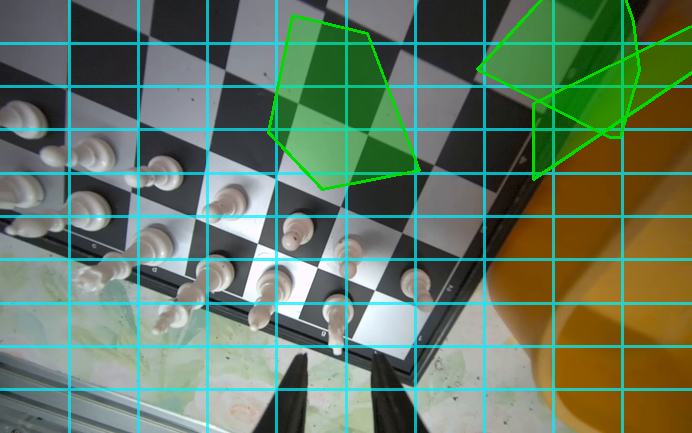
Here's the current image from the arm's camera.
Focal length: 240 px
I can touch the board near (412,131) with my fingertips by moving 3.7 cm right, 7.5 cm up and 6.0 cm forward.
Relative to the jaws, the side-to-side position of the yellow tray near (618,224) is 9.5 cm right.
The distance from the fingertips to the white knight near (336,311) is 3.6 cm.
